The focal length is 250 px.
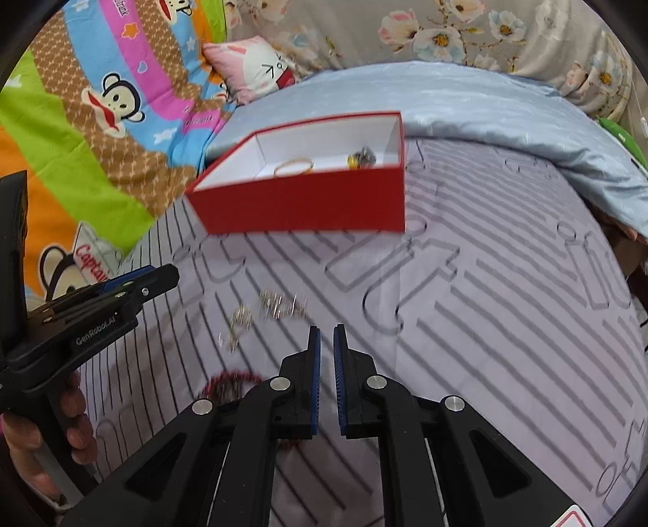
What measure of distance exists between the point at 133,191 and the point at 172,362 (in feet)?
1.359

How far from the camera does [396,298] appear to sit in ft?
0.578

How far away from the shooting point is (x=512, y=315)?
14.1 centimetres

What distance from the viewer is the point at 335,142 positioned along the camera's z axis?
334 mm

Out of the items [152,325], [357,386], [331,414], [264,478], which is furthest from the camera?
[152,325]

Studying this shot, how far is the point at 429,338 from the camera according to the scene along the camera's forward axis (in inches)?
5.94

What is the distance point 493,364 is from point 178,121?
0.762m

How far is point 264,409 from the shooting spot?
64 millimetres

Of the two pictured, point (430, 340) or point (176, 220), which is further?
point (176, 220)

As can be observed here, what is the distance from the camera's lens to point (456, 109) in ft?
1.147

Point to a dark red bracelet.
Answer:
(231, 383)

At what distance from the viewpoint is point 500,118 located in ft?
1.011

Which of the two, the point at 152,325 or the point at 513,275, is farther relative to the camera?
the point at 152,325

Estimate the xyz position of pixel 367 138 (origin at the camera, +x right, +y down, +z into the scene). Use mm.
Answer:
(59, -191, 318)

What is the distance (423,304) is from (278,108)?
24.90 inches

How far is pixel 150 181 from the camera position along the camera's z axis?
42.1 cm

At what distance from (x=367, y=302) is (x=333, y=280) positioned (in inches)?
1.34

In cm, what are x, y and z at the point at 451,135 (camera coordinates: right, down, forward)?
(19.8, -21.6, 31.6)
